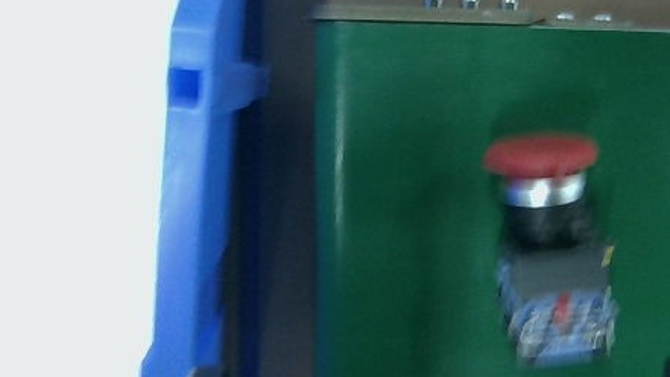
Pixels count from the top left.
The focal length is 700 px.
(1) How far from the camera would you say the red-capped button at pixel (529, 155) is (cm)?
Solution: 25.3
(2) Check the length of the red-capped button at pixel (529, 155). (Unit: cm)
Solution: 4.1
